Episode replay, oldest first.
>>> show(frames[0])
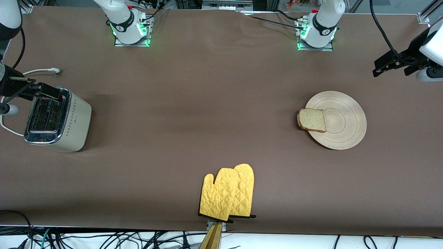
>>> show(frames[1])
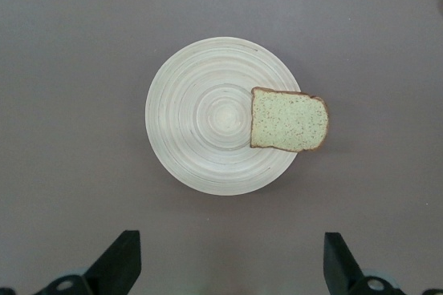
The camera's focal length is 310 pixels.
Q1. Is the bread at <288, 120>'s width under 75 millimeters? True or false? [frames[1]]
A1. false

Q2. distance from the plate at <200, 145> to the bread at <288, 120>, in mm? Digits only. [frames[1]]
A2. 183

